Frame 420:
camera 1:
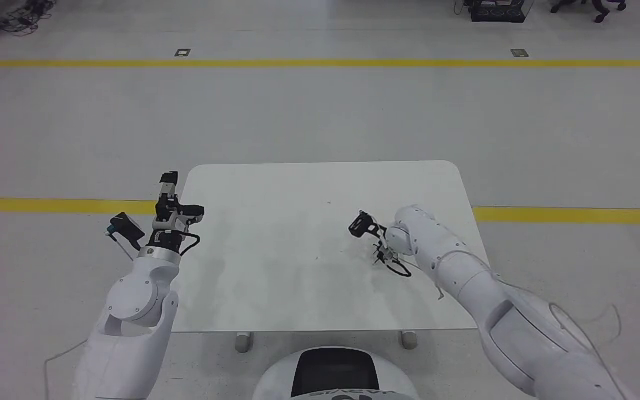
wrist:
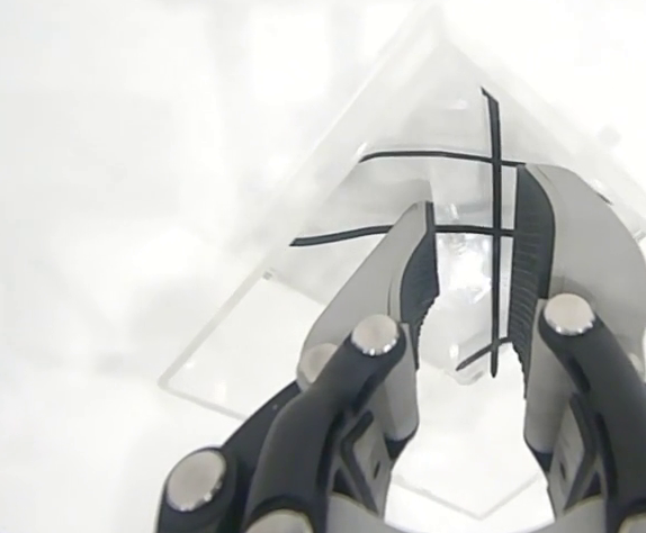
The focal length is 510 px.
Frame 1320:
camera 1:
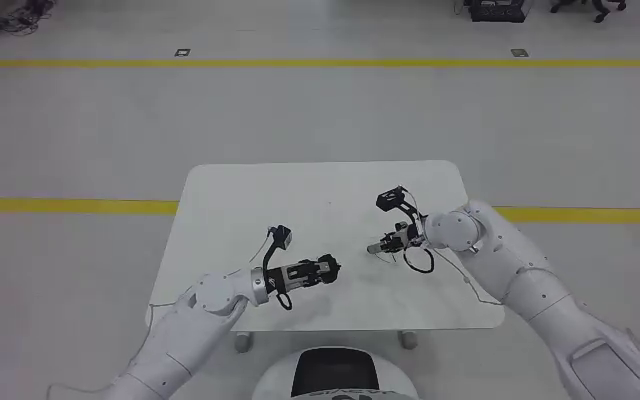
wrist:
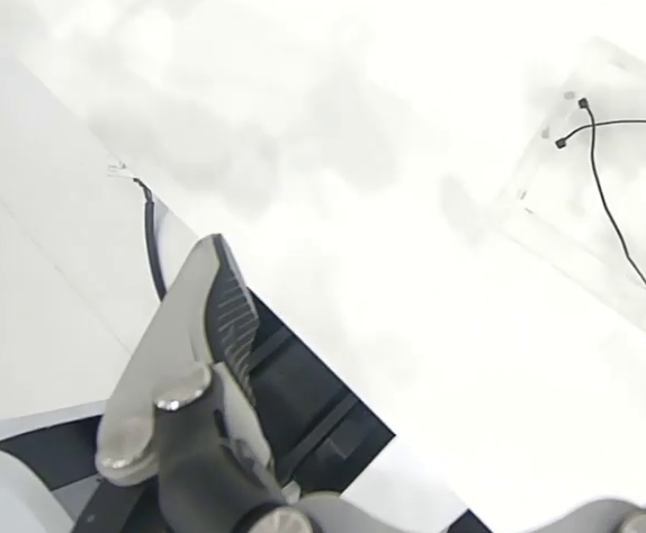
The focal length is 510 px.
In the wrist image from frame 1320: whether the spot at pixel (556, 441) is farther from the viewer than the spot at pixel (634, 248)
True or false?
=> True.
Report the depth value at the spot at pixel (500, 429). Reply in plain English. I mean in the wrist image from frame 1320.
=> Roughly 28.5 cm.
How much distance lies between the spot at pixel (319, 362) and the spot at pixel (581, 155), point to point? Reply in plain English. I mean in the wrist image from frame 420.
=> I'd say 8.6 cm.
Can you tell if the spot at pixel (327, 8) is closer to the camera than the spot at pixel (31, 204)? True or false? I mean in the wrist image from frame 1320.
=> True.
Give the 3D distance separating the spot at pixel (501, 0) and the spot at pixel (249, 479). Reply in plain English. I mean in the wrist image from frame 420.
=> That's roughly 10.3 cm.
